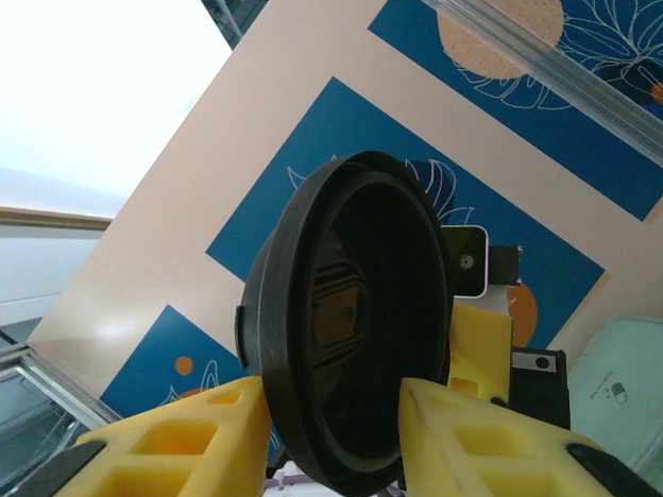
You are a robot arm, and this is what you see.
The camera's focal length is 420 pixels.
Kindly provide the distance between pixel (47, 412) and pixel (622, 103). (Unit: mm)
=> 5818 millimeters
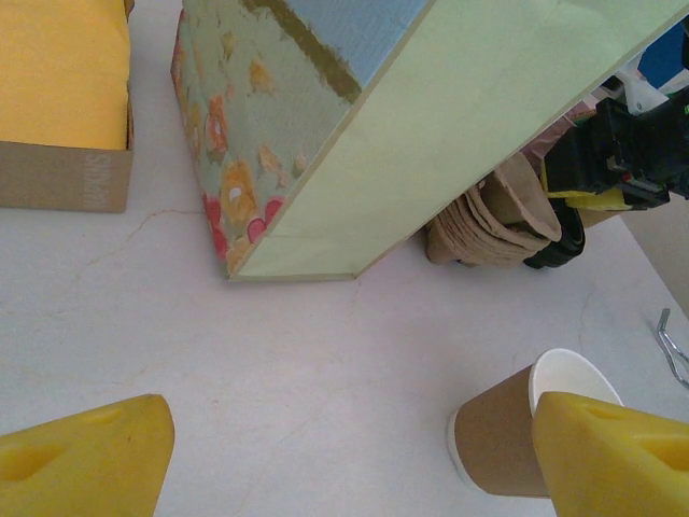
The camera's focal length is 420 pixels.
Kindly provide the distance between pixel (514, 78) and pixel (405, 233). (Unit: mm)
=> 124 millimeters
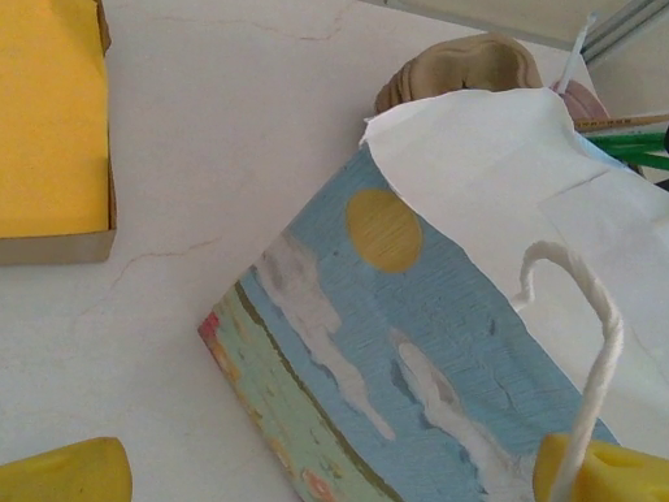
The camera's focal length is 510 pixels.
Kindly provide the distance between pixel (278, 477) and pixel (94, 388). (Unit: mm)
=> 144 millimeters
